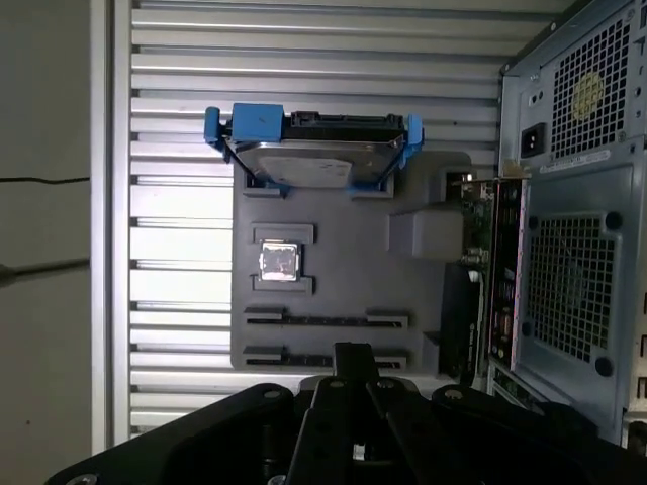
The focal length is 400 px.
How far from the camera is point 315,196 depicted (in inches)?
14.16

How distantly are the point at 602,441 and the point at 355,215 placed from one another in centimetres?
28.7

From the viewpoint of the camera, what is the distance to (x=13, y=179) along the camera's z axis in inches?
44.01

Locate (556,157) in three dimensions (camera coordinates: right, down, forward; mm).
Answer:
(174, -68, 297)

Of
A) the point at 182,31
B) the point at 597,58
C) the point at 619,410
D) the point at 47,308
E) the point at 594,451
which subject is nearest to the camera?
the point at 594,451

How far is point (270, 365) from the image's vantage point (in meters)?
0.349

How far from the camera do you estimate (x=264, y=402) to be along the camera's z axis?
10.4 centimetres

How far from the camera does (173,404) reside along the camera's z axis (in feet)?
1.237

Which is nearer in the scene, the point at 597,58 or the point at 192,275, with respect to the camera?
the point at 597,58

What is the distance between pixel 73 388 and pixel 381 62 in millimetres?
1276

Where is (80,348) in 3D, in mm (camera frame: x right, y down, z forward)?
(-718, 297, 1164)

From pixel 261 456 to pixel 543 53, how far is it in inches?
13.53

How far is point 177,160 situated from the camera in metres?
0.366

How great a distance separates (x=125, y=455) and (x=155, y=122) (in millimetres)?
344

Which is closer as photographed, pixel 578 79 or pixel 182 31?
pixel 578 79

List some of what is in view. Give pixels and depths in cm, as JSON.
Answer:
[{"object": "hard drive", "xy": [312, 162], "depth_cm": 25.3}, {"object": "square silver processor chip", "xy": [280, 262], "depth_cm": 35.2}]

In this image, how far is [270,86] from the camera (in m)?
0.364

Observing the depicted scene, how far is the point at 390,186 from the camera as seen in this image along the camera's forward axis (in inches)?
12.76
